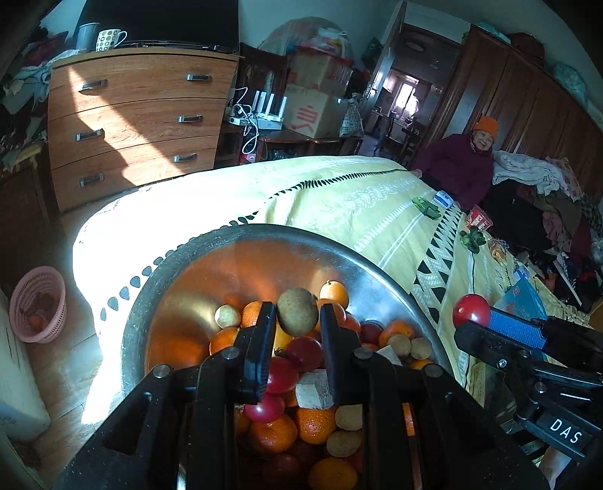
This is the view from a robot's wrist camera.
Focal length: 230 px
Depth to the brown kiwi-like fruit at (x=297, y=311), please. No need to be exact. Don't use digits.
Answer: One hundred eight millimetres
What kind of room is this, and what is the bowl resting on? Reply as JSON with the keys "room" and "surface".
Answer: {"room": "bedroom", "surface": "bed with a patterned cover"}
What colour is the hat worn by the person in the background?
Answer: Orange
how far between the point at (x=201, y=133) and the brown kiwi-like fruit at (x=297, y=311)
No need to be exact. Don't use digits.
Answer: Nine hundred eighty-two millimetres
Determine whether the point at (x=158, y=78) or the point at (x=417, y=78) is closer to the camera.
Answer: The point at (x=158, y=78)
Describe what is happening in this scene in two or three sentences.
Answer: Black gripper jaws reach over a large metal bowl holding orange, red and brownish round items that look like fruit or vegetables, along with a few pale blocks. Another gripper at the right is near a round red item. Behind them is a cluttered, sunlit bedroom with a person in the background.
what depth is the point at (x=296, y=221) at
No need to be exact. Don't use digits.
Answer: Three hundred eighty-one millimetres
